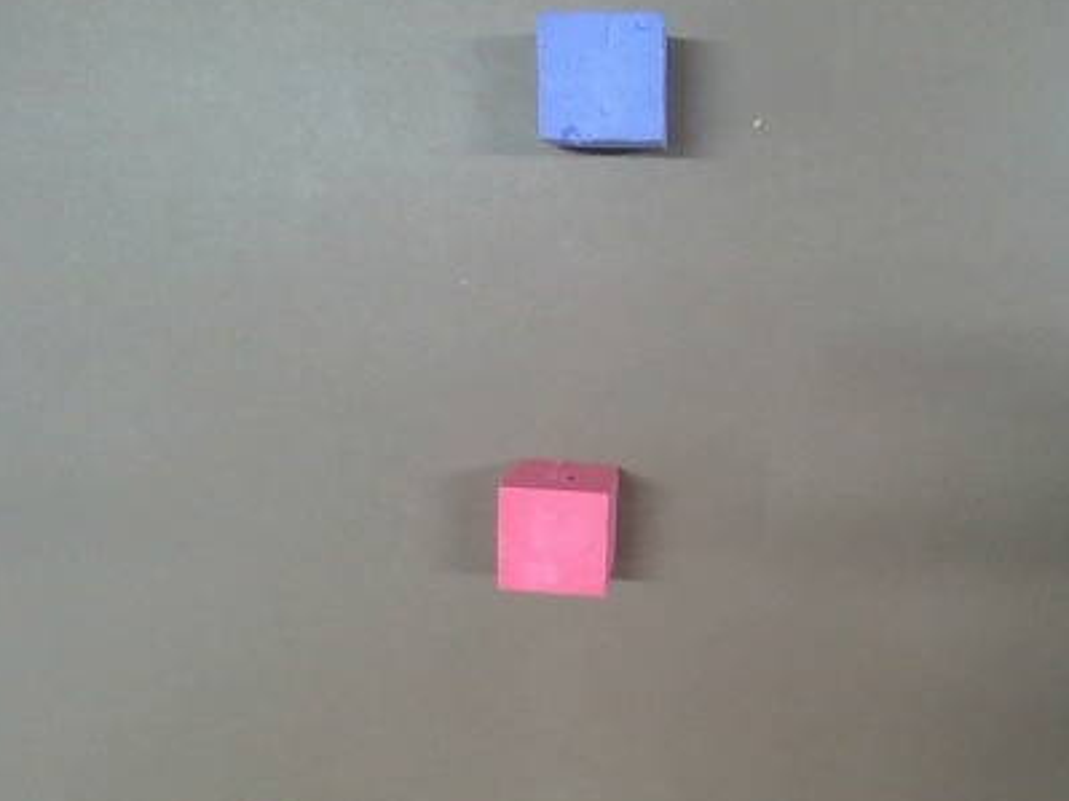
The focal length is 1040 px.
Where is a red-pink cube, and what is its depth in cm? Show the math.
Position in the image: (553, 504)
Edges: (554, 594), (559, 463)
Apparent size = sqrt((559 - 554)^2 + (594 - 463)^2) = 131 px
Physical size: about 7.4 cm
Distance from the camera = focal length * physical size / apparent size = 1040 * 7.4 / 131 = 58.7 cm
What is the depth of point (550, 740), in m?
0.656
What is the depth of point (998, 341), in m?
0.587
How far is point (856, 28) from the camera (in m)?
0.548
